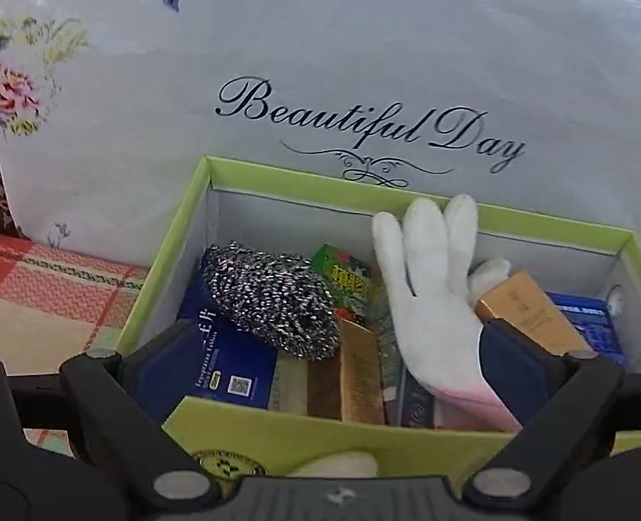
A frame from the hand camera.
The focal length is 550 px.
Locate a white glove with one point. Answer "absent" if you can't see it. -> 428,300
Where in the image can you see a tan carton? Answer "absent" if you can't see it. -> 531,311
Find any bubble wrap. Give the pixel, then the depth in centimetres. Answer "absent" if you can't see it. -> absent
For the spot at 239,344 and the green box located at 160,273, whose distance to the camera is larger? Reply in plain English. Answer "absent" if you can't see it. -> The spot at 239,344 is further.
